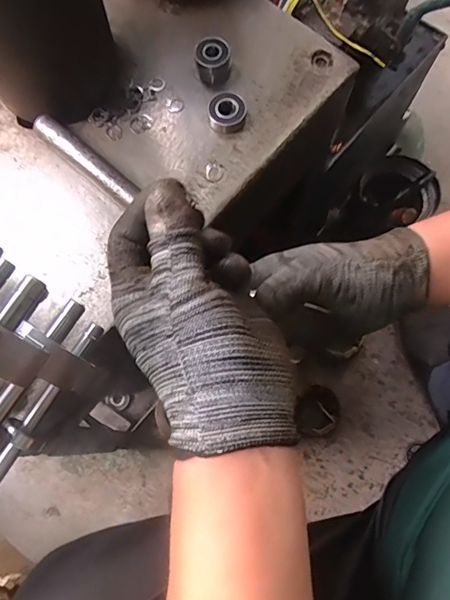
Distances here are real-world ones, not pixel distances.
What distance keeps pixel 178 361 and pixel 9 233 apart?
245mm

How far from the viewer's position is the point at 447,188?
3.006ft

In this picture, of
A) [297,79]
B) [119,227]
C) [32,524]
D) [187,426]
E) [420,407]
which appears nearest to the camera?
[187,426]

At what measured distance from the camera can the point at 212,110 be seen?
404 millimetres

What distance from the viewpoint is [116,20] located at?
44.7 centimetres

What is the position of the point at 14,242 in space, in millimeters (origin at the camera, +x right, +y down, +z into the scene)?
(-176, -48, 380)

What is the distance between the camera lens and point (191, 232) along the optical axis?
0.770ft

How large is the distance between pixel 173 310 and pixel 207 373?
3.4 cm

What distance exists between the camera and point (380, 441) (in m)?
0.76

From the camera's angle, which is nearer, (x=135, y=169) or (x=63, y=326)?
(x=63, y=326)

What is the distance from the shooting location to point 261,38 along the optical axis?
1.461 feet

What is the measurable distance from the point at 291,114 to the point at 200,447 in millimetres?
318

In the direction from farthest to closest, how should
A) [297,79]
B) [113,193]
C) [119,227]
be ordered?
[297,79], [113,193], [119,227]

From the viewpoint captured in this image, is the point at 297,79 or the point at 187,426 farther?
the point at 297,79

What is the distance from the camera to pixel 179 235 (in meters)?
0.23

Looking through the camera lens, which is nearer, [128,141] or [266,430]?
[266,430]

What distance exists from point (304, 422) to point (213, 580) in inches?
21.50

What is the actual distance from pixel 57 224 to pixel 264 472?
10.87 inches

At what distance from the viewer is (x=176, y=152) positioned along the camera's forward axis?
40.6 cm

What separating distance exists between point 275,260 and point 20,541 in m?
0.66

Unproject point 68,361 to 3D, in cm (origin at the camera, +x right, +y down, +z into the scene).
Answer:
(-8.9, 3.5, 25.6)

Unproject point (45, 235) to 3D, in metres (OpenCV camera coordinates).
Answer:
(-0.151, -0.053, 0.385)

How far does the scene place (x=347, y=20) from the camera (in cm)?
55.8
